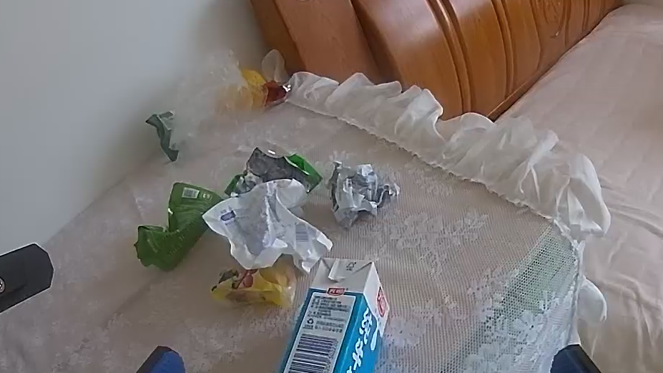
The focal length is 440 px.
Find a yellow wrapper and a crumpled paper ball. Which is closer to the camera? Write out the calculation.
Yellow wrapper: pixel (257, 286), depth: about 37.2 cm
Crumpled paper ball: pixel (361, 192), depth: about 41.6 cm
Comparison: 37.2 < 41.6
Answer: yellow wrapper
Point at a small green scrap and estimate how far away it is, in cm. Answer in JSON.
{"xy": [164, 134], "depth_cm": 60.7}
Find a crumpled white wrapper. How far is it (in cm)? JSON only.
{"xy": [264, 225], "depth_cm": 37.9}
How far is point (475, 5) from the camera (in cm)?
84.3
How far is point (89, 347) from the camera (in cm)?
40.1
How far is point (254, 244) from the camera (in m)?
0.370
